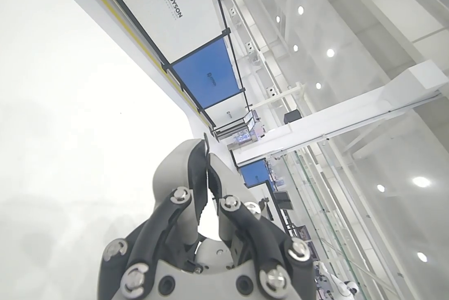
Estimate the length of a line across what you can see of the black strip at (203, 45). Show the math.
Real size: about 75.3 cm
Endpoints: (173, 65), (229, 30)
Apparent size = sqrt((229 - 173)^2 + (65 - 30)^2) = 66 px
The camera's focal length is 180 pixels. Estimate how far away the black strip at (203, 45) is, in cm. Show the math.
Depth = focal length * real size / apparent size = 180 * 75.3 / 66 = 205.4 cm
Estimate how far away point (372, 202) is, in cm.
359.1
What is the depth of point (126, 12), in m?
1.689
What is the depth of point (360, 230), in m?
3.899
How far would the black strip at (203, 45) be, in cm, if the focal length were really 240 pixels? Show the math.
Depth = focal length * real size / apparent size = 240 * 75.3 / 66 = 273.8 cm
